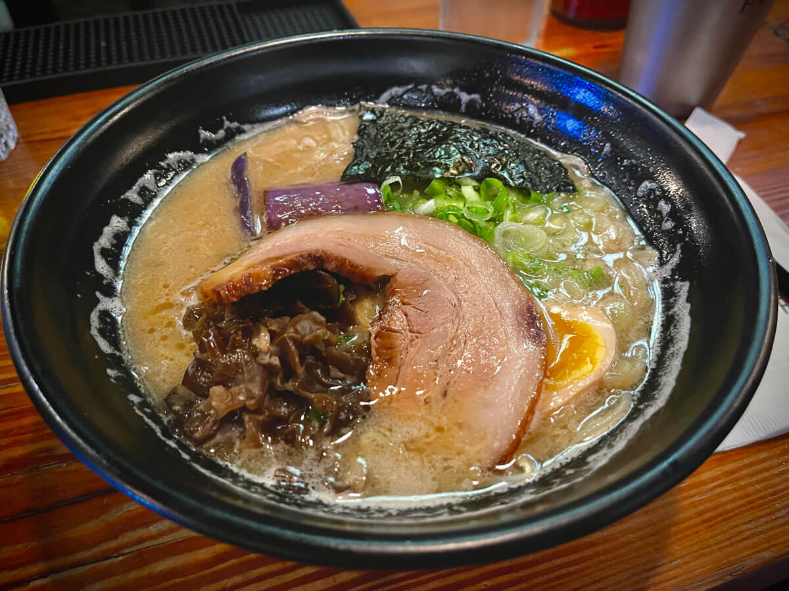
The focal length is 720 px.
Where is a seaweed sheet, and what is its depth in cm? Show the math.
Location: (448, 153)
Edge pixels: (355, 142), (567, 170)
Size in pixels = √((567 − 355)² + (170 − 142)²) = 214 px
True size ≈ 8.3 cm
Depth = focal length × true size ÷ size in pixels = 720 × 8.3 ÷ 214 = 27.9 cm
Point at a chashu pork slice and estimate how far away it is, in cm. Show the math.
Location: (422, 324)
Edge pixels: (294, 224), (531, 411)
Size in pixels = √((531 − 294)² + (411 − 224)²) = 302 px
True size ≈ 8.7 cm
Depth = focal length × true size ÷ size in pixels = 720 × 8.7 ÷ 302 = 20.7 cm
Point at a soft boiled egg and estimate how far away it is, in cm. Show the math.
Location: (575, 353)
Edge pixels: (552, 411), (590, 306)
Size in pixels = √((590 − 552)² + (411 − 306)²) = 112 px
True size ≈ 3.3 cm
Depth = focal length × true size ÷ size in pixels = 720 × 3.3 ÷ 112 = 21.2 cm
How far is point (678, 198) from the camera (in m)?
0.24
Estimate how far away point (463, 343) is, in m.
0.21
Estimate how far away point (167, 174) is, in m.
0.26
